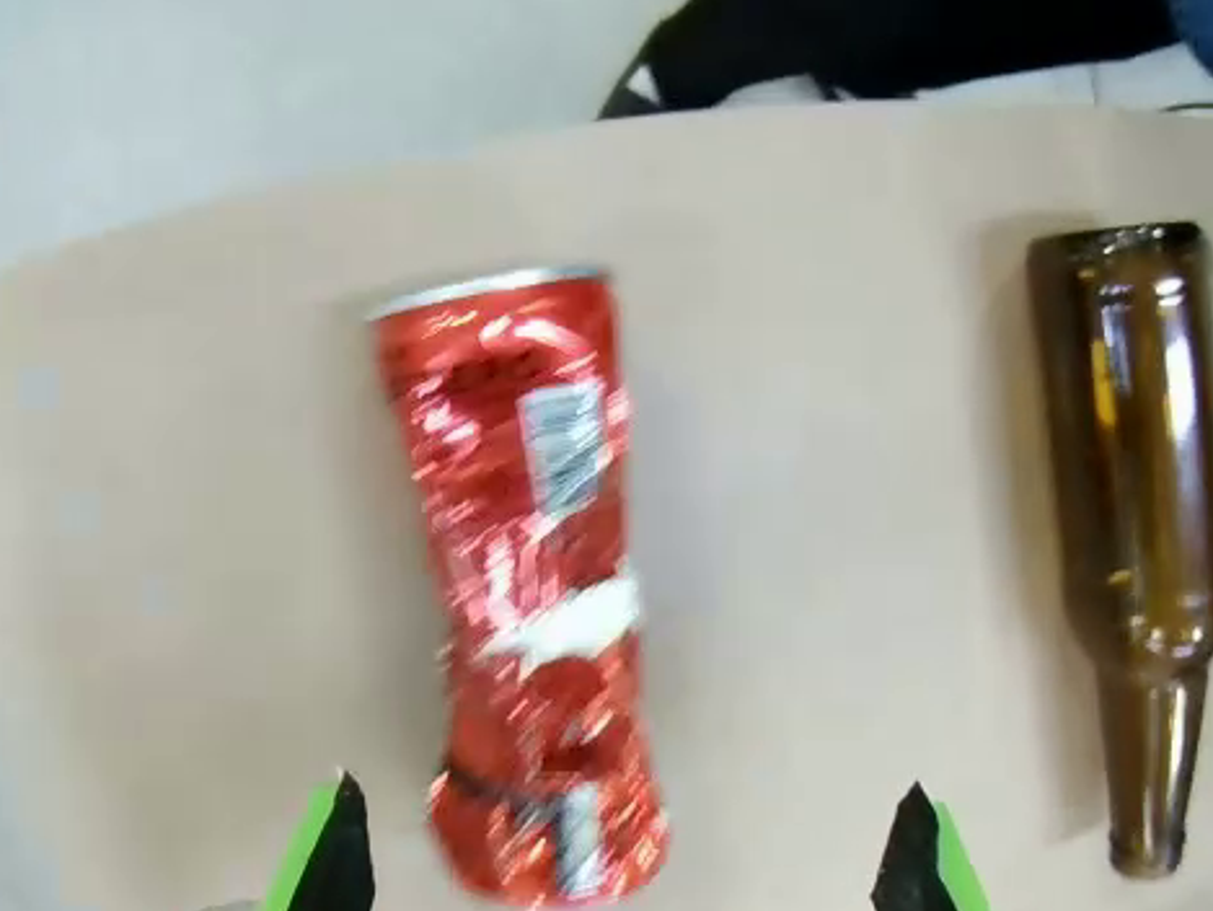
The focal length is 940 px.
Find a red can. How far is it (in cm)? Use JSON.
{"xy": [500, 366], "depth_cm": 17.0}
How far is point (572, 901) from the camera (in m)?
0.192
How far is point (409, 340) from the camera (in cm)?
17.1
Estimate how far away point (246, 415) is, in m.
0.210
